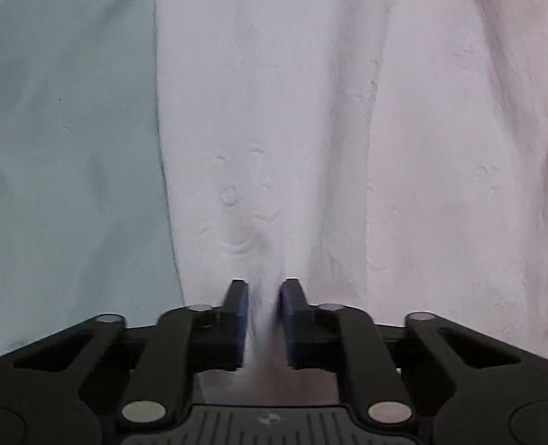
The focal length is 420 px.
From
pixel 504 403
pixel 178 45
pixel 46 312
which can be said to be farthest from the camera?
pixel 178 45

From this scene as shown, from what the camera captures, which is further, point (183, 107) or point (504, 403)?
point (183, 107)

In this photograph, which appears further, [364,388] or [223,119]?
[223,119]

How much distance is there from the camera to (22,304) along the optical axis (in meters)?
0.156

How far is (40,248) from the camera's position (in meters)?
0.162

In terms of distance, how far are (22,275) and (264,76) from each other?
0.476 ft

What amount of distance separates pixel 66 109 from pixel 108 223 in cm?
6.1

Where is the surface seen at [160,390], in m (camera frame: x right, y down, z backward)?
(-0.020, 0.031, -0.069)

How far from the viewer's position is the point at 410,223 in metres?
0.178

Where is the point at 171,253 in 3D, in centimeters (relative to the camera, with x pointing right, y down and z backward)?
(-4.3, 1.3, -17.1)

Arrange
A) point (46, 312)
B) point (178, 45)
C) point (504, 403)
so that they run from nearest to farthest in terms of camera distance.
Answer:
point (504, 403), point (46, 312), point (178, 45)

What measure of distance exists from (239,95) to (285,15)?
2.29 inches

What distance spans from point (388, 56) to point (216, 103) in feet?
0.308

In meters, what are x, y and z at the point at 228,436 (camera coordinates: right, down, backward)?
(-0.007, 0.034, -0.059)

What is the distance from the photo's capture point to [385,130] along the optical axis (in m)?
0.189

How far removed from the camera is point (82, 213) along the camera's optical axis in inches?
6.62

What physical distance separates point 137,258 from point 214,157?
0.178 feet

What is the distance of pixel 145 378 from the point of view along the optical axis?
2.84 inches

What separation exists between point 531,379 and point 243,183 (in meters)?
0.130

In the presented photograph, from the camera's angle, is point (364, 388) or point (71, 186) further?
point (71, 186)

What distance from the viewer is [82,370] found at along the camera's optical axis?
0.233 feet

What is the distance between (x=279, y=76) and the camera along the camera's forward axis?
7.53 inches

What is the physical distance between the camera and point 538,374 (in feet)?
0.212
